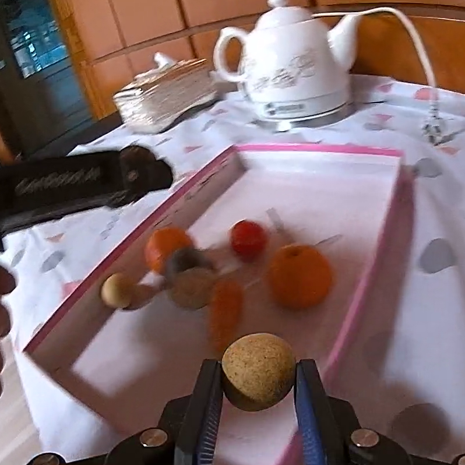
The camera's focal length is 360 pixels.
### Would the tan speckled ball @ x=258, y=371 need a longer hook than the red fruit @ x=249, y=238 to pull it in to the camera?
No.

### Would a stick that only spans the distance from the camera to the tan speckled ball @ x=258, y=371 be long enough to touch the red fruit @ x=249, y=238 from the camera?
No.

